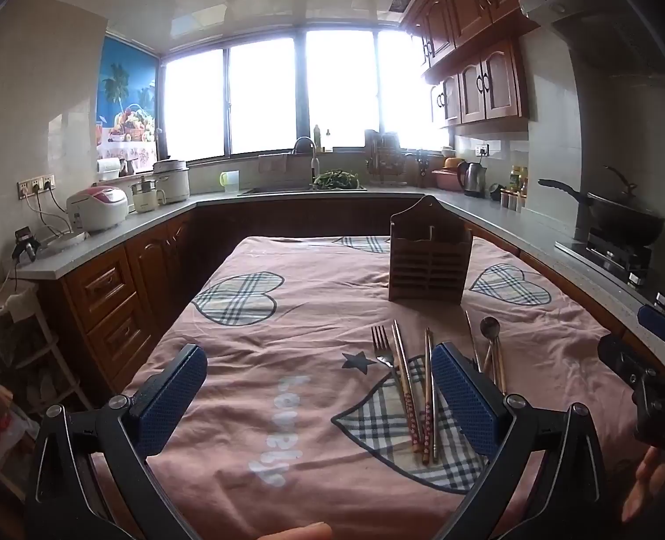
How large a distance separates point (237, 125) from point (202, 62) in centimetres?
79.8

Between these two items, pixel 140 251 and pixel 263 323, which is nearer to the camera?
pixel 263 323

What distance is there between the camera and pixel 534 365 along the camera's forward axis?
28.9 centimetres

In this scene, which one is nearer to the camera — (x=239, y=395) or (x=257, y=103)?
(x=239, y=395)

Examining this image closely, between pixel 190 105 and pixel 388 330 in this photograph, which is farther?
pixel 190 105

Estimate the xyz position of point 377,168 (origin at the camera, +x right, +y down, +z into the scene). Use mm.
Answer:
(328, -725, 1830)

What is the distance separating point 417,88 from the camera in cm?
188.2

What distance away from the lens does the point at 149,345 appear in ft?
3.408

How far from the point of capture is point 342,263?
647 millimetres

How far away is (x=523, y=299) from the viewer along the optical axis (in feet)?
1.481

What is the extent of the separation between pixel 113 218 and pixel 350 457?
1367 millimetres

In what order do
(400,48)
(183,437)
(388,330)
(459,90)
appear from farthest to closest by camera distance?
(400,48)
(459,90)
(388,330)
(183,437)

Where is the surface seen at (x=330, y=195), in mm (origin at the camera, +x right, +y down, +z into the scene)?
(-9, -428, 1533)

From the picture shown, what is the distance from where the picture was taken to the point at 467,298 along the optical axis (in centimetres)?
48.1

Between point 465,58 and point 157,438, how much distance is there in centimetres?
186.1

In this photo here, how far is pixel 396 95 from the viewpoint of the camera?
6.427 feet

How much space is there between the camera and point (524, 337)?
34.2 centimetres

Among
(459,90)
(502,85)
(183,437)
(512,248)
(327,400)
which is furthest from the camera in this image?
(459,90)

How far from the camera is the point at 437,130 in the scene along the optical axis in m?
1.851

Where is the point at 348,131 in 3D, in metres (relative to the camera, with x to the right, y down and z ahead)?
(0.143, -1.158, 2.072)

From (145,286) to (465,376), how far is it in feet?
4.369

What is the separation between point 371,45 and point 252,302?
2.461 metres

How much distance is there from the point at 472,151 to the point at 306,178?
1343 millimetres
